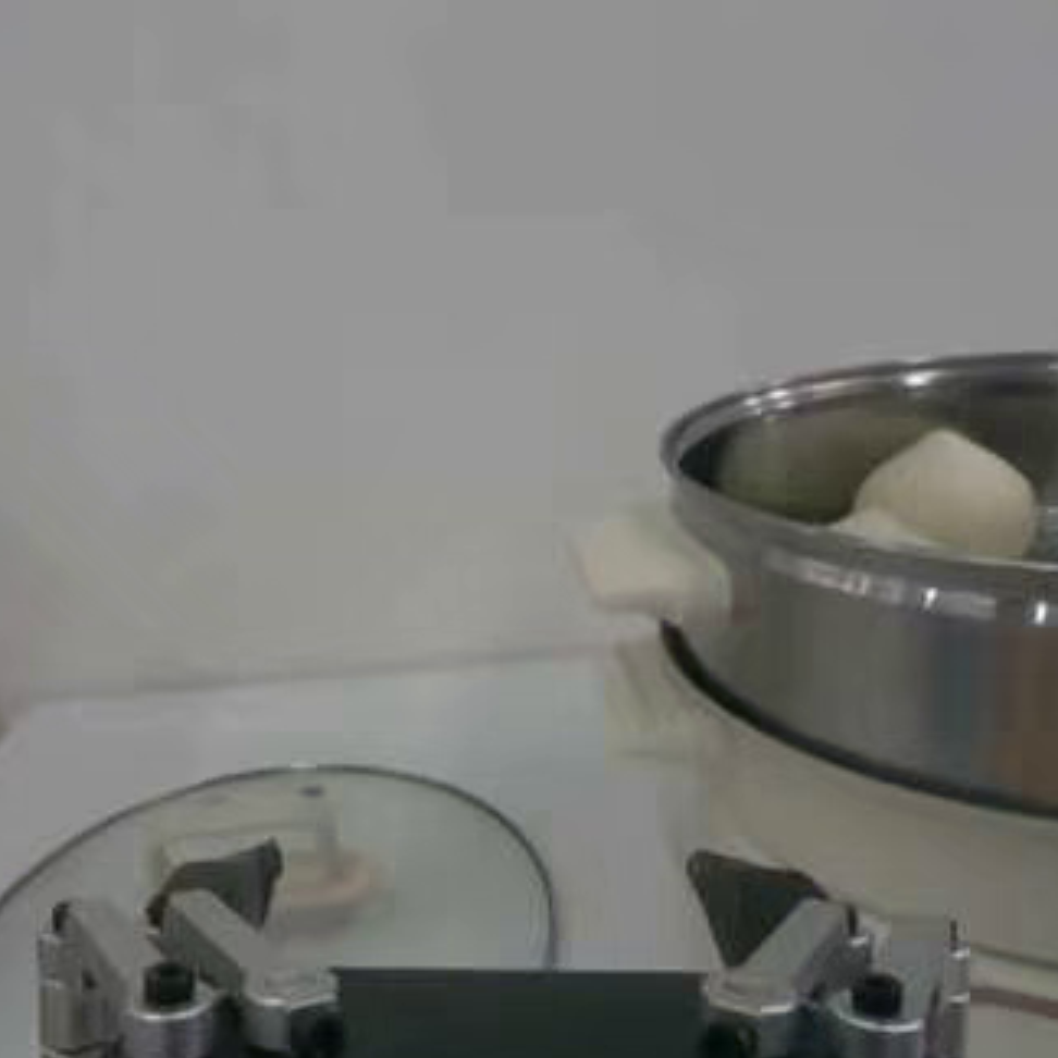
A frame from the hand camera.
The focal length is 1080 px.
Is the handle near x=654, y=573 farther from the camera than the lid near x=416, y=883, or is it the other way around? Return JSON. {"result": "lid"}
